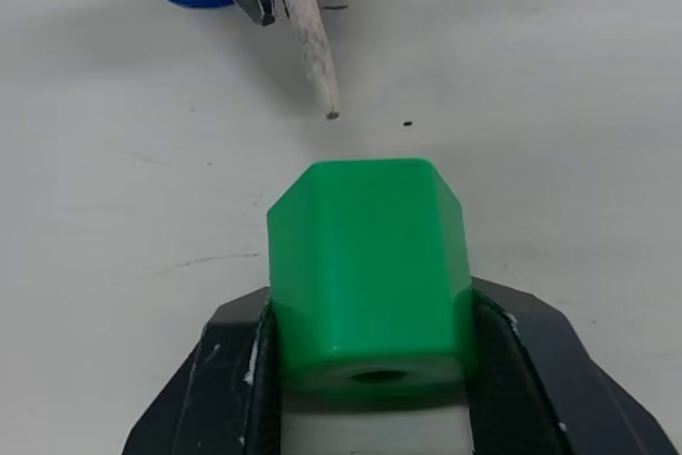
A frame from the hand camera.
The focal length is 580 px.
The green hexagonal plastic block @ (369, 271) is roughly three centimetres across.
